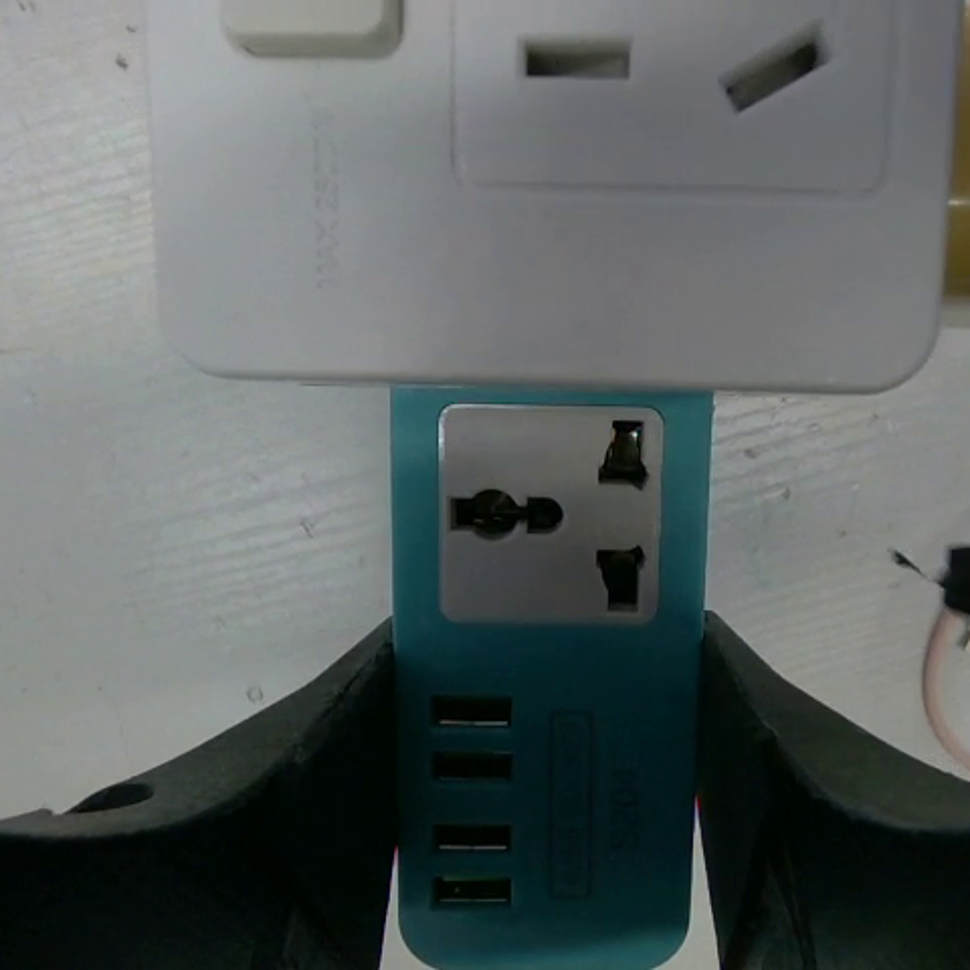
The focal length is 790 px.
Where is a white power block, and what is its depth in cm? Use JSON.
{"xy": [599, 192], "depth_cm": 5.8}
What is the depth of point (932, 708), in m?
0.234
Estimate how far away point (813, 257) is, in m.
0.058
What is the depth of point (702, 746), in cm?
12.8
